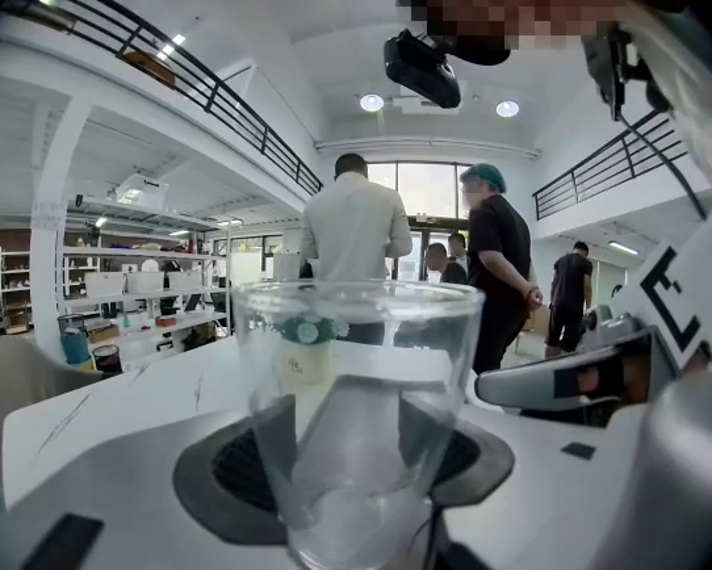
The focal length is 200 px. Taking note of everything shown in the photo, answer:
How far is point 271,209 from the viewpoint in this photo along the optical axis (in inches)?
174.62

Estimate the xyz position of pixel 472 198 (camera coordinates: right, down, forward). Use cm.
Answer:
(62.1, -46.5, 95.4)

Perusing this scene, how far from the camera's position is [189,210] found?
4.084 meters

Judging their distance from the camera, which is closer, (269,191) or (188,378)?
(188,378)

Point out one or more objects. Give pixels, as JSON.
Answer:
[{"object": "clear glass cup", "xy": [357, 416]}]

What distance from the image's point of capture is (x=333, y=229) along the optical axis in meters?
0.880

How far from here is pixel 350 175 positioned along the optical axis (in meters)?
0.899

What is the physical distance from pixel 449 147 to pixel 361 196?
5.766 m

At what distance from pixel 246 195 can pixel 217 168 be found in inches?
65.10

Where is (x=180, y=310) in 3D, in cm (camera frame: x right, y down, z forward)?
(-281.3, 37.1, 251.3)

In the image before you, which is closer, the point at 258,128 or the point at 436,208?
the point at 258,128

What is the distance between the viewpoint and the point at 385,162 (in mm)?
5288

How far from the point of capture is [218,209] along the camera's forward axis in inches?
164.38

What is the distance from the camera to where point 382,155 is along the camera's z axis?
16.882 feet

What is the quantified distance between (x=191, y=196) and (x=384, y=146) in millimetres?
4942

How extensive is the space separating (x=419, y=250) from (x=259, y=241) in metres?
4.909

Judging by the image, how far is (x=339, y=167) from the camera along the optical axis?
3.174 feet

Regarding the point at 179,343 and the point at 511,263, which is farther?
the point at 179,343
